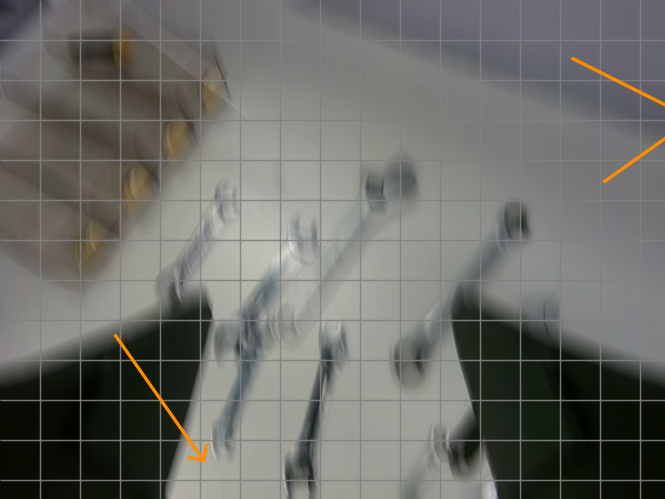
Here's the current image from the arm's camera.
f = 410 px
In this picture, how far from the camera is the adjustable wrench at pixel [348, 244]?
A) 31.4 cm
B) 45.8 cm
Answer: B
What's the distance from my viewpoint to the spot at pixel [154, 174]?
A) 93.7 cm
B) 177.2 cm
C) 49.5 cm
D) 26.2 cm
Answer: C
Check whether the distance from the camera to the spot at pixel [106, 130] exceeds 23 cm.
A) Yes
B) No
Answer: A
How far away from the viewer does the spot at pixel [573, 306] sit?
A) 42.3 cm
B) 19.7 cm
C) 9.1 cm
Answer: A
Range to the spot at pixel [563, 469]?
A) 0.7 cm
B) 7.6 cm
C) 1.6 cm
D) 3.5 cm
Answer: B
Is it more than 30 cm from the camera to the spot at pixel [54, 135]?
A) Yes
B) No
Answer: A
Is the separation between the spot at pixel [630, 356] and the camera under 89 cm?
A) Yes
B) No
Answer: A
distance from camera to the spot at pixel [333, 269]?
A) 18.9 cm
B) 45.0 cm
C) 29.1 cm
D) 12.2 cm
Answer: B
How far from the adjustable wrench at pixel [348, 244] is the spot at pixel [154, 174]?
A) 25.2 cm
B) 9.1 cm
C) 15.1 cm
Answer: A
